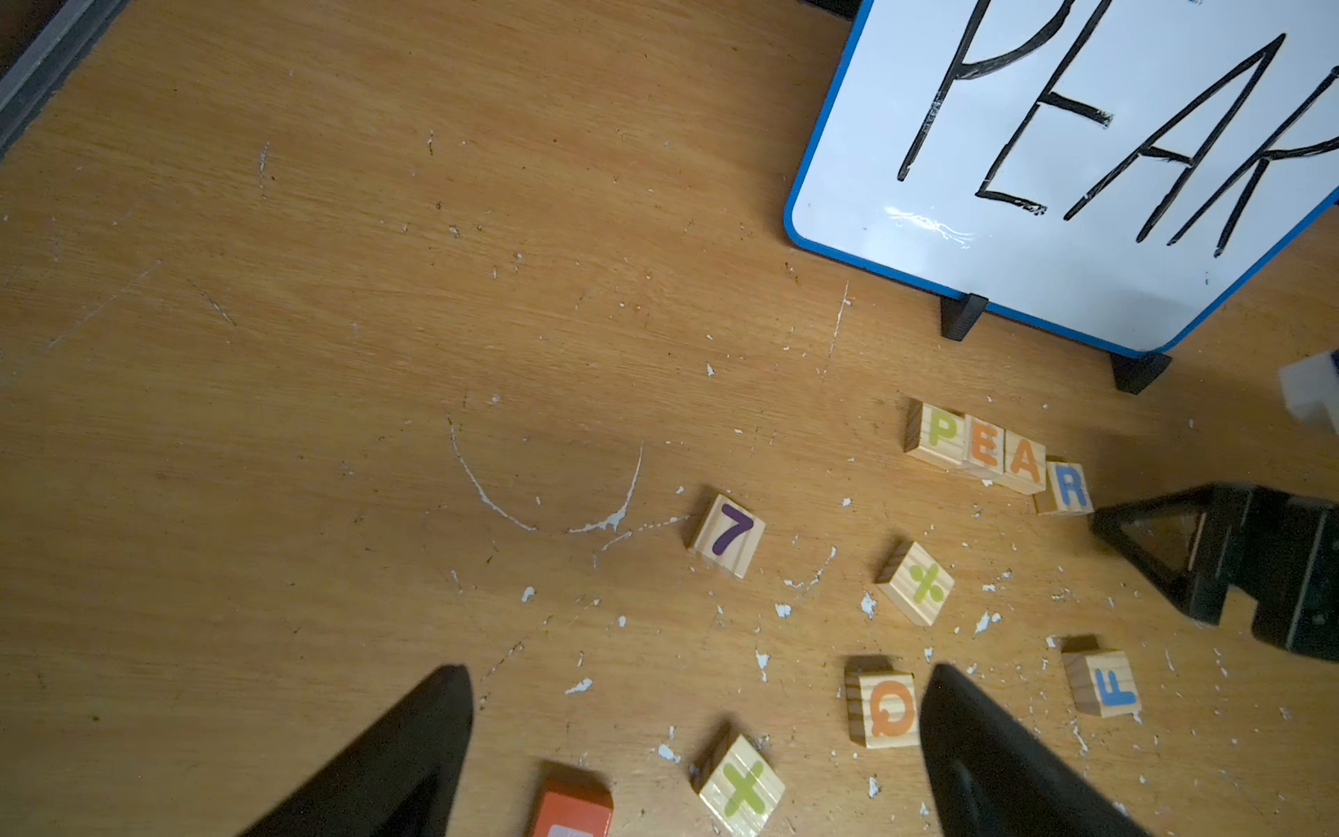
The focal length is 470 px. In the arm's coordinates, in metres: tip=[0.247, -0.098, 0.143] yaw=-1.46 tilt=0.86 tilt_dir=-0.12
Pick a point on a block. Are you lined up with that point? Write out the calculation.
Block: pixel (913, 582)
Where the gripper would land if lowered straight down: (602, 643)
Gap right in the picture ≈ 0.164 m
Gap up in the picture ≈ 0.027 m
Picture right, in the arm's axes = (cos(yaw), sin(yaw)) = (cos(-1.46), sin(-1.46)) = (0.111, -0.994)
Picture up, in the arm's axes = (-sin(yaw), cos(yaw)) = (0.994, 0.111)
Move = gap right * picture right + gap up * picture up = 0.164 * (0.111, -0.994) + 0.027 * (0.994, 0.111) = (0.045, -0.160) m
New position = tip + move = (0.247, -0.098) + (0.045, -0.160) = (0.292, -0.258) m
Length of the move = sqrt(0.045^2 + (-0.160)^2) = 0.166 m
Lined up (within 0.02 m)? 0.166 >= 0.02, so no
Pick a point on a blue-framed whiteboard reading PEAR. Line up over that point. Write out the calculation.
Blue-framed whiteboard reading PEAR: pixel (1076, 161)
Where the gripper would land if lowered straight down: (602, 643)
Gap right in the picture ≈ 0.245 m
Gap up in the picture ≈ 0.238 m
Picture right, in the arm's axes = (cos(yaw), sin(yaw)) = (cos(-1.46), sin(-1.46)) = (0.111, -0.994)
Picture up, in the arm's axes = (-sin(yaw), cos(yaw)) = (0.994, 0.111)
Move = gap right * picture right + gap up * picture up = 0.245 * (0.111, -0.994) + 0.238 * (0.994, 0.111) = (0.264, -0.217) m
New position = tip + move = (0.247, -0.098) + (0.264, -0.217) = (0.511, -0.315) m
Length of the move = sqrt(0.264^2 + (-0.217)^2) = 0.342 m
Lined up already (within 0.02 m)? 0.342 >= 0.02, so no
